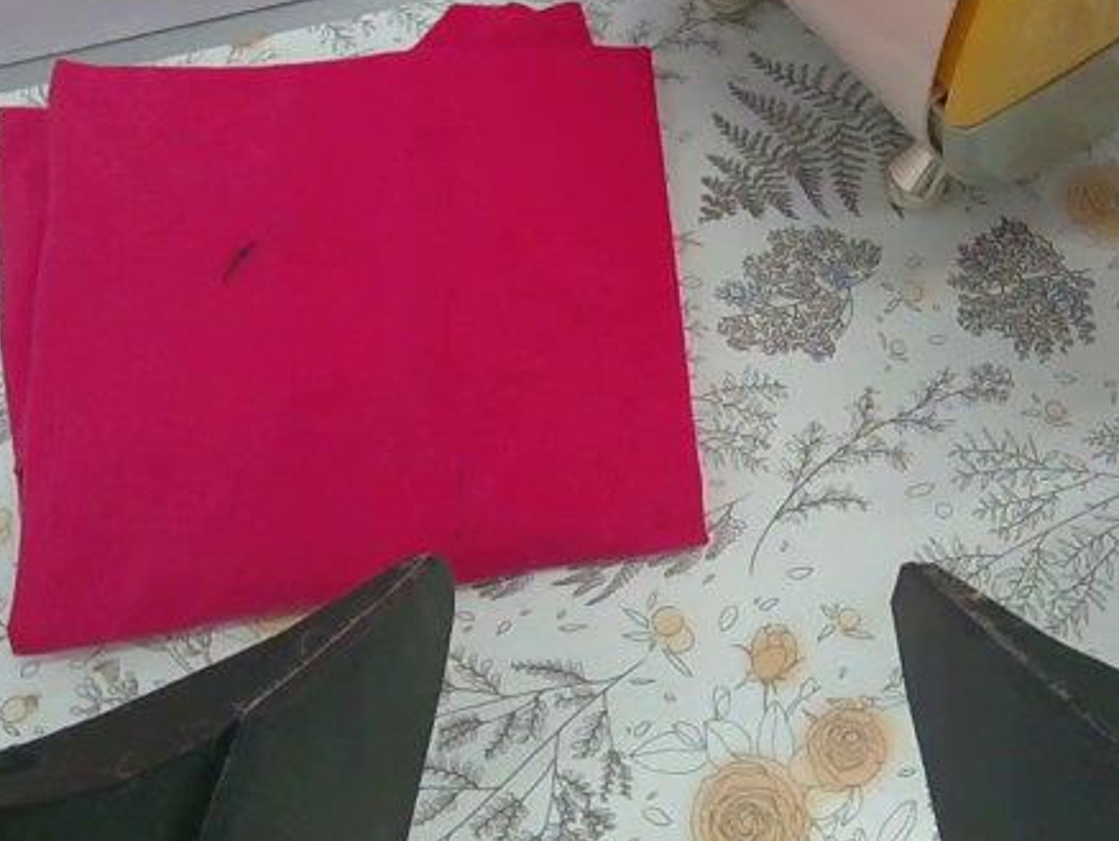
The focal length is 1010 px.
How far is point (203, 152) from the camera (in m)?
0.39
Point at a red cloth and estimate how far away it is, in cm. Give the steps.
Location: (356, 323)
Edge pixels: (9, 363), (676, 284)
Span in the image = sqrt((676 - 9)**2 + (363 - 284)**2) = 672 px
Physical span ~ 25.1 cm
Depth = focal length * physical span / span in the image = 1010 * 25.1 / 672 = 37.7 cm
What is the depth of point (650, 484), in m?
0.35
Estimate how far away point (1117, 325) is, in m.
0.40
